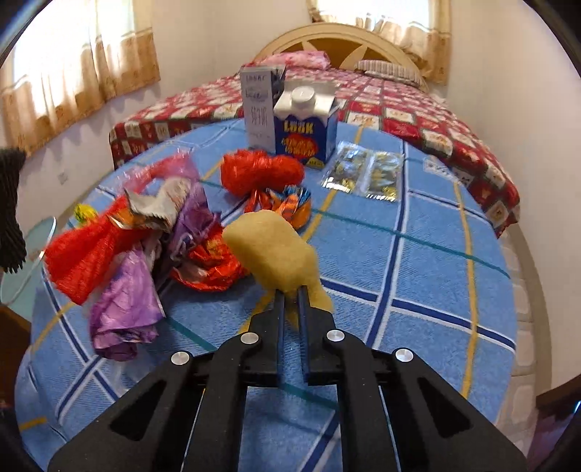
Depth-wise, of the yellow sponge block at pixel column 272, row 251 and the surface at column 341, row 259, the nearer is the yellow sponge block at pixel column 272, row 251.
Between the surface at column 192, row 65 and the yellow sponge block at pixel column 272, row 251, the distance is 277.8 cm.
The distance between the lens and the surface at column 192, row 65 is 179.2 cm.
Ranking the surface at column 472, row 212 and the surface at column 409, row 326 by depth, the farther comes out as the surface at column 472, row 212.
Measured point to point, the surface at column 409, row 326 and the surface at column 472, row 212 are 18.1 cm apart.
